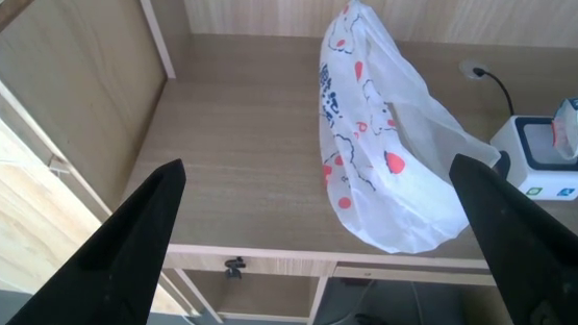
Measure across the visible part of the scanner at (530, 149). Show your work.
Real size ≈ 14.3 cm
Opposite edges: (506, 122), (574, 198)
Size in pixels = sqrt((574 - 506)^2 + (198 - 122)^2) = 102 px
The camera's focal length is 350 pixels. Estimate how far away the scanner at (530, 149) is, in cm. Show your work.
Distance from the camera = focal length * real size / size in pixels = 350 * 14.3 / 102 = 49.1 cm
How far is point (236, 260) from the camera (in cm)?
49.9
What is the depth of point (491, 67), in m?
0.674
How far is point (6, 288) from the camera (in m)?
1.090
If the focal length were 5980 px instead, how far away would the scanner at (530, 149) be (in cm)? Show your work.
Distance from the camera = focal length * real size / size in pixels = 5980 * 14.3 / 102 = 838.4 cm
